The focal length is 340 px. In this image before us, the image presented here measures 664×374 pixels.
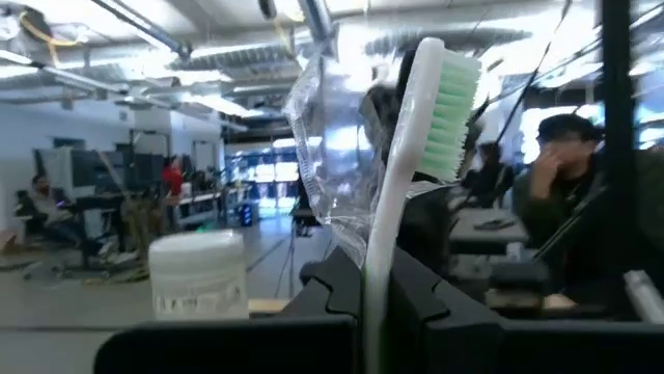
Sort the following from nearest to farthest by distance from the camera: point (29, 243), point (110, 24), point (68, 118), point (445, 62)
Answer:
point (445, 62)
point (110, 24)
point (29, 243)
point (68, 118)

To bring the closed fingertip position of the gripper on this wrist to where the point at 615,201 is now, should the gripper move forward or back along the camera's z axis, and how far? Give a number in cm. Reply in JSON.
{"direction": "forward", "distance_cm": 39.5}

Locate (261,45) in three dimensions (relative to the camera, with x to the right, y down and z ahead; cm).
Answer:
(-89.0, -177.2, 409.6)

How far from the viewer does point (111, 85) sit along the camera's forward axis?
445.0 cm

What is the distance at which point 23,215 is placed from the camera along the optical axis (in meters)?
4.252

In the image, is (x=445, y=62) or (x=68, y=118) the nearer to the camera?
(x=445, y=62)

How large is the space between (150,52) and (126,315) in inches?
124.39

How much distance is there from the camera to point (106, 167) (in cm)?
412.6

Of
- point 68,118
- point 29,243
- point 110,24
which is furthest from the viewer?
point 68,118

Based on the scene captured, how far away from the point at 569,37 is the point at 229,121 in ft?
14.554

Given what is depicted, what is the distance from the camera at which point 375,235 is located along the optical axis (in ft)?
0.266

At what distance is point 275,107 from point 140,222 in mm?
2523

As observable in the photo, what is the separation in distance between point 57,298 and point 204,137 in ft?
9.051

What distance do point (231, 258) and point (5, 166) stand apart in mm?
5570

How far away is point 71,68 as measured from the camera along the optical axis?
13.218 feet

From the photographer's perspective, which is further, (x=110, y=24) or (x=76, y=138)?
(x=76, y=138)

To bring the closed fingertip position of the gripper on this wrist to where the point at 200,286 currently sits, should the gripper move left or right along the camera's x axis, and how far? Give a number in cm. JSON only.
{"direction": "left", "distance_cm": 15.3}

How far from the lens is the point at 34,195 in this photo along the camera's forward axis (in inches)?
160.86

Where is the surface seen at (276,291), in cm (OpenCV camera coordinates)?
(-52.5, 91.2, 303.0)

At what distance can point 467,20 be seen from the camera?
3640mm

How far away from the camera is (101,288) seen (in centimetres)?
346.1

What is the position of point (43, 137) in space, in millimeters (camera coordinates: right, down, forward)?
(-3873, -697, 4414)

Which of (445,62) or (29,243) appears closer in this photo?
(445,62)

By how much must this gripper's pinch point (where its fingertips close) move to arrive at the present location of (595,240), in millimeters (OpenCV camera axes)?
(402, 60, 416)

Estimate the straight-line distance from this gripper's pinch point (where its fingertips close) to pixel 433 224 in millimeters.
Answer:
135

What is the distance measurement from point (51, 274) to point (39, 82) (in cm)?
241.6

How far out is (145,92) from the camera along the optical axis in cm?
480.1
